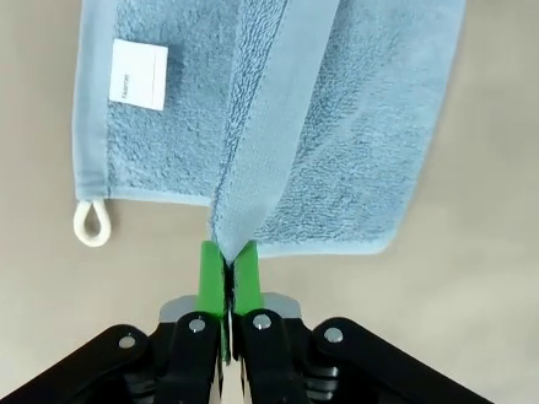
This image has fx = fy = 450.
To fit around the white label, the fingers should spread 3 cm.
